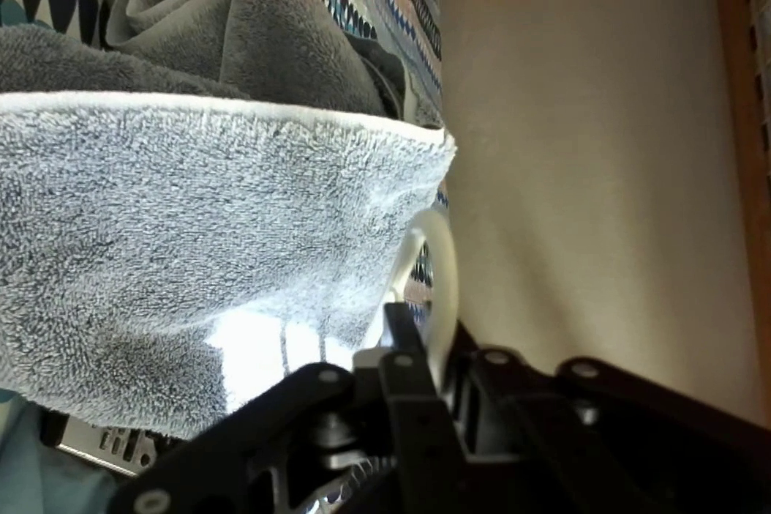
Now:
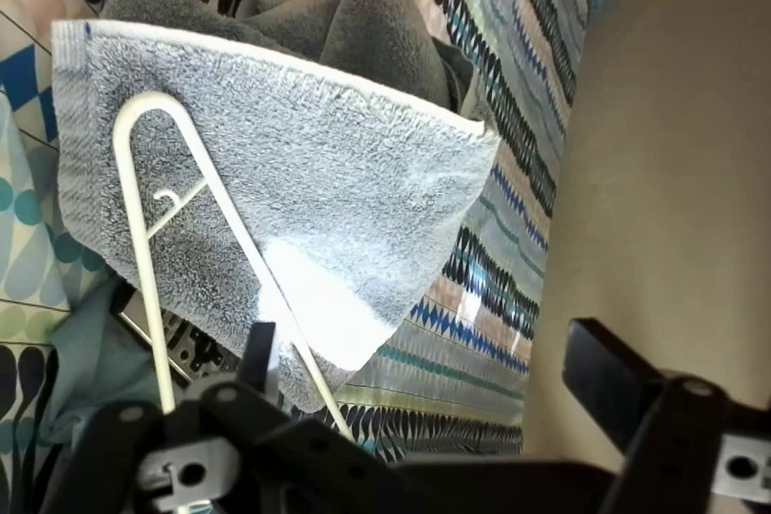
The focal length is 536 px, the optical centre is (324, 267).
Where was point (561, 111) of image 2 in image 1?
[433, 66]
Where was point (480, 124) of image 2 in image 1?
[440, 132]
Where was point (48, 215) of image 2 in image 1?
out of view
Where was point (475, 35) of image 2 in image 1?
[347, 6]
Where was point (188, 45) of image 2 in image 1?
[80, 108]
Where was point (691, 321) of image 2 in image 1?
[583, 241]
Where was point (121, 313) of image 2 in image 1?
[60, 445]
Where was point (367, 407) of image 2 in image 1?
hidden
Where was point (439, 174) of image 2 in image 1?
[400, 192]
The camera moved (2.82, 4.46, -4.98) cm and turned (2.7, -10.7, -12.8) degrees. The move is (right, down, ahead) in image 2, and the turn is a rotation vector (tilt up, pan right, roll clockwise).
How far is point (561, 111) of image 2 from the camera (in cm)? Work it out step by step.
In image 1: (433, 66)
Lens distortion: small
Corrected for the turn = (433, 66) rotated by (-2.7, 10.7, 12.8) degrees = (582, 124)
Parallax in x = 582 − 561 = 21 px
Pixels from centre = 582 − 324 = 258 px
Depth = (focal length × move right − pixels from centre × move ahead) ÷ parallax = (536 × 2.82 − 258 × (-4.98)) ÷ 21 = (1511.52 − (-1284.84)) ÷ 21 = 2796.36 ÷ 21 = 133.2 cm
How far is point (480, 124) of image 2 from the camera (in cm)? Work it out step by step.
In image 1: (440, 132)
Lens distortion: small
Corrected for the turn = (440, 132) rotated by (-2.7, 10.7, 12.8) degrees = (575, 193)
Parallax in x = 575 − 480 = 95 px
Pixels from centre = 575 − 324 = 251 px
Depth = (focal length × move right − pixels from centre × move ahead) ÷ parallax = (536 × 2.82 − 251 × (-4.98)) ÷ 95 = (1511.52 − (-1249.98)) ÷ 95 = 2761.5 ÷ 95 = 29.1 cm
